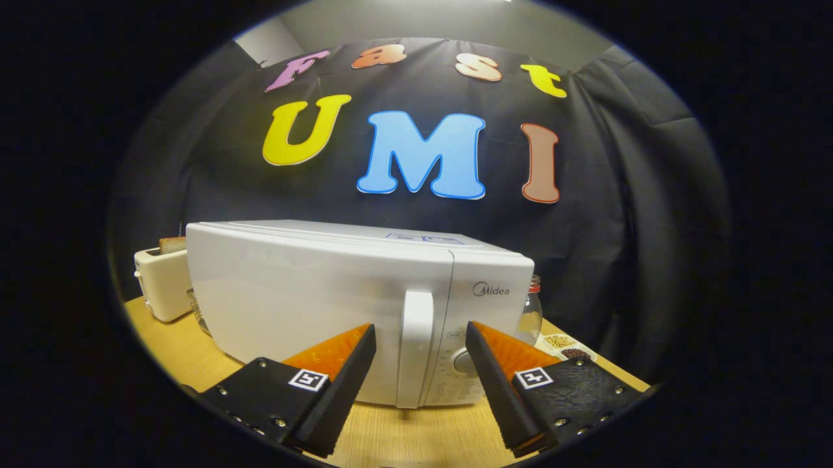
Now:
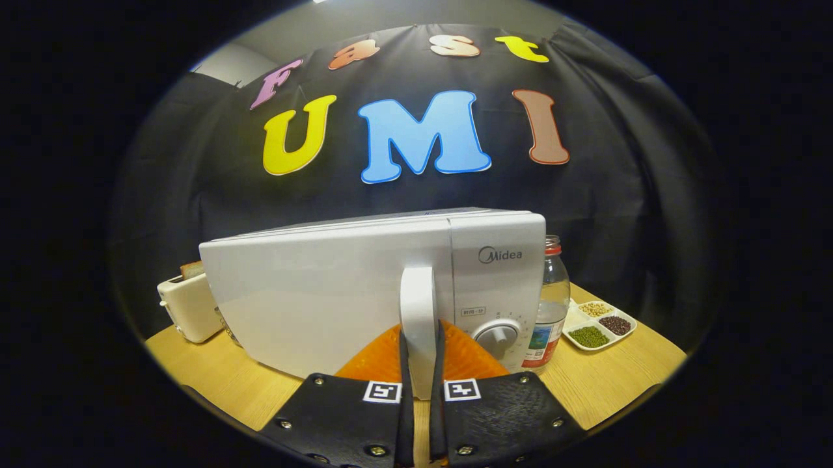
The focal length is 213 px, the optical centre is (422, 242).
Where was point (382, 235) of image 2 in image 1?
[391, 260]
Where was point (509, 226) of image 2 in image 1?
[504, 266]
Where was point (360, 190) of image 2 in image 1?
[353, 197]
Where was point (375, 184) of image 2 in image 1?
[368, 194]
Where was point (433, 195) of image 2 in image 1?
[423, 215]
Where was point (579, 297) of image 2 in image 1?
[546, 329]
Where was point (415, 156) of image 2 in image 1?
[413, 173]
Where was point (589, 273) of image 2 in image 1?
[557, 308]
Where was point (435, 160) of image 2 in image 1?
[431, 181]
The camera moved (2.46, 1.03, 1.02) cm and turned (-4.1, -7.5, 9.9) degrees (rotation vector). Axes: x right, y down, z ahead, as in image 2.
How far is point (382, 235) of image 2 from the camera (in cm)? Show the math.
Match in image 1: (391, 260)
Lens distortion: small
Without the rotation = (391, 260) rotated by (4.1, 7.5, -9.9) degrees = (421, 247)
Parallax in x = 421 - 382 = 39 px
Pixels from centre = 421 - 422 = -1 px
Depth = (focal length × move right - pixels from centre × move ahead) / parallax = (213 × 2.46 - (-1) × 1.02) / 39 = (523.98 - (-1.02)) / 39 = 525 / 39 = 13.5 cm
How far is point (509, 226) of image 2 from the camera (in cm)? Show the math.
Match in image 1: (504, 266)
Lens distortion: small
Without the rotation = (504, 266) rotated by (4.1, 7.5, -9.9) degrees = (539, 234)
Parallax in x = 539 - 509 = 30 px
Pixels from centre = 539 - 422 = 117 px
Depth = (focal length × move right - pixels from centre × move ahead) / parallax = (213 × 2.46 - 117 × 1.02) / 30 = (523.98 - 119.34) / 30 = 404.64 / 30 = 13.5 cm
